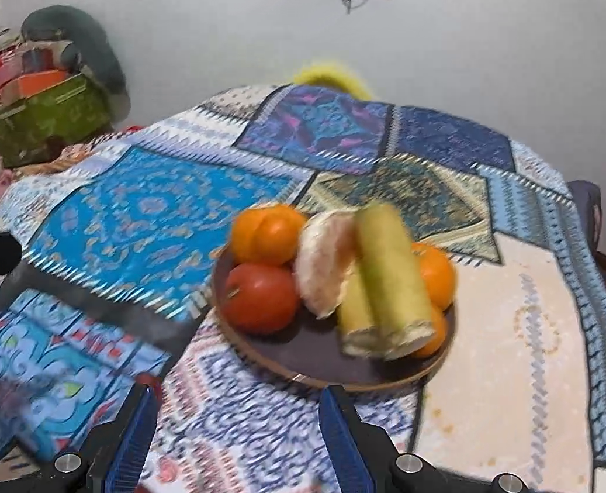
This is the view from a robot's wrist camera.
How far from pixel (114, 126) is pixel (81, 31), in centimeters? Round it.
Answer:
54
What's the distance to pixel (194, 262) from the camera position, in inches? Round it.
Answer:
12
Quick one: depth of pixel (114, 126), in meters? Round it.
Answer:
1.53
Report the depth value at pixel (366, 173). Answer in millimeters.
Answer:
469
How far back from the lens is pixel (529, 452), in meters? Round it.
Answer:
0.19
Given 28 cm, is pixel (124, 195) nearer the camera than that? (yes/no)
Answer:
No
